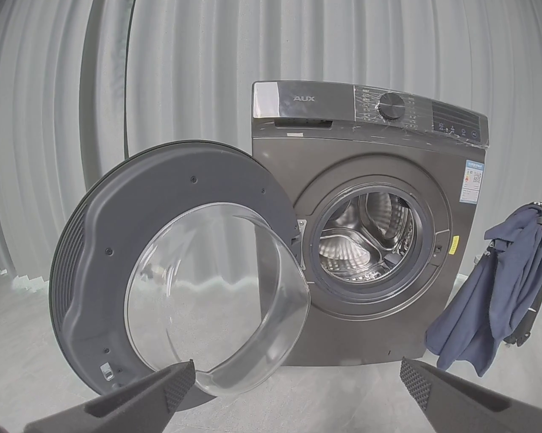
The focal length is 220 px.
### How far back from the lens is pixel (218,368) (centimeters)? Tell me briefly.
The camera is separated from pixel (218,368) by 33 centimeters.

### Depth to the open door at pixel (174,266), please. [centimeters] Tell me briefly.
The distance between the lens and the open door at pixel (174,266) is 26 centimeters.

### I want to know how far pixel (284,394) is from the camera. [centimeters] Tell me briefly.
The estimated depth of pixel (284,394) from the camera is 55 centimeters.

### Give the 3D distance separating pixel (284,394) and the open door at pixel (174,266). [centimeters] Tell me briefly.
A string stretched from pixel (284,394) to the open door at pixel (174,266) would measure 59 centimeters.

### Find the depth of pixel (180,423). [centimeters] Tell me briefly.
The distance between the lens and pixel (180,423) is 44 centimeters.

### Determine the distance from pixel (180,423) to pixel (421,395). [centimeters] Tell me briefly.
Pixel (180,423) and pixel (421,395) sit about 72 centimeters from each other.

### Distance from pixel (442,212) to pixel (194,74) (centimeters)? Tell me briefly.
Going straight from pixel (194,74) to pixel (442,212) covers 111 centimeters.

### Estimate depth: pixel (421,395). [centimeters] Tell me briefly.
Pixel (421,395) sits 6 centimeters from the camera.

